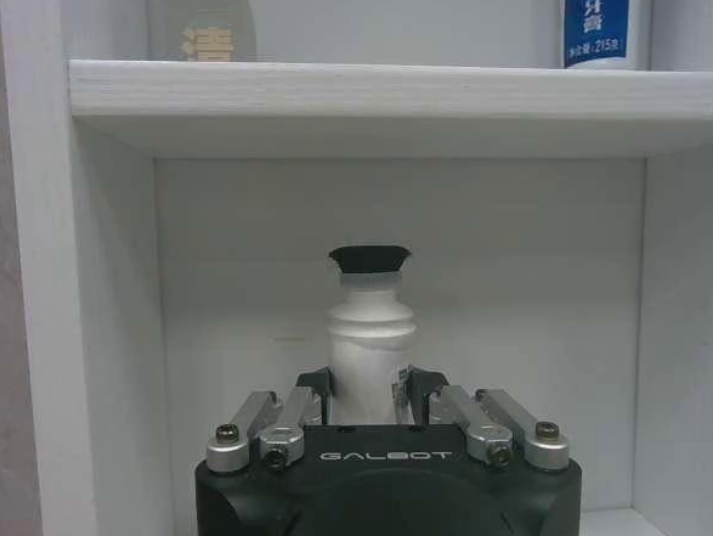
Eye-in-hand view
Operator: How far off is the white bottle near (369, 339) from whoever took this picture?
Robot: 19.5 centimeters, roughly.
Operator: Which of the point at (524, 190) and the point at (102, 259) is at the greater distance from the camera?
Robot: The more distant is the point at (524, 190).
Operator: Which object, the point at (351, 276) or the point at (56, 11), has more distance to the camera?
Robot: That's the point at (351, 276).
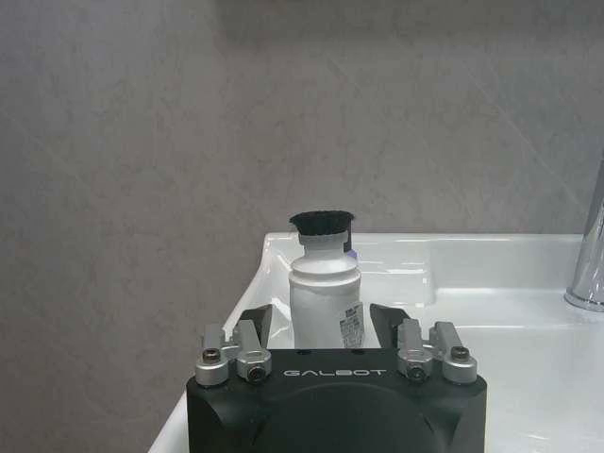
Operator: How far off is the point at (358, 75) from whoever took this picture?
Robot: 45.7 centimeters, roughly.
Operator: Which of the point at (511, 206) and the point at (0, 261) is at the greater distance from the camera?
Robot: The more distant is the point at (0, 261).
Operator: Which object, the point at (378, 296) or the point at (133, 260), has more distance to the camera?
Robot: That's the point at (133, 260).
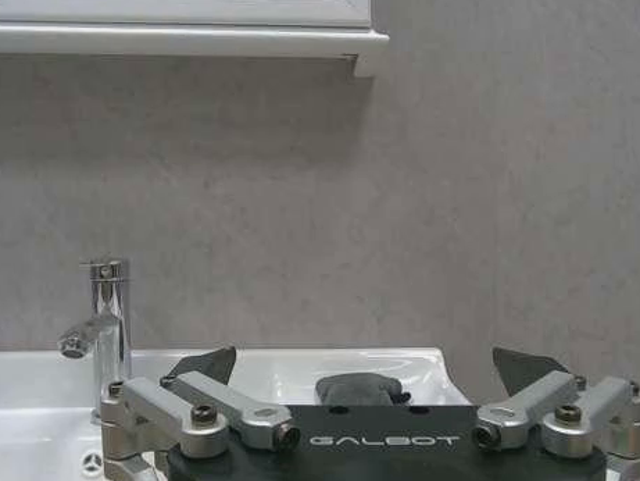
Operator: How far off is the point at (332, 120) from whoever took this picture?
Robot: 71.6 centimeters, roughly.
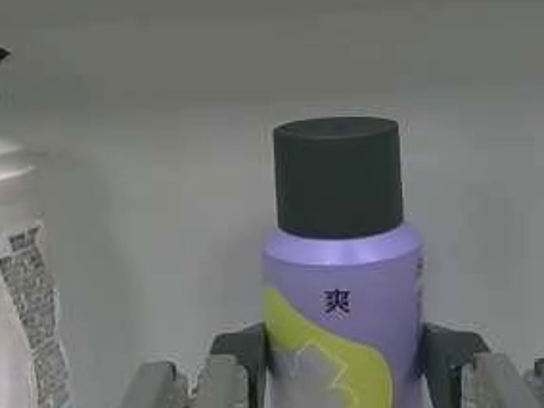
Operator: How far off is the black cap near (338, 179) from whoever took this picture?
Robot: 19.8 centimeters, roughly.
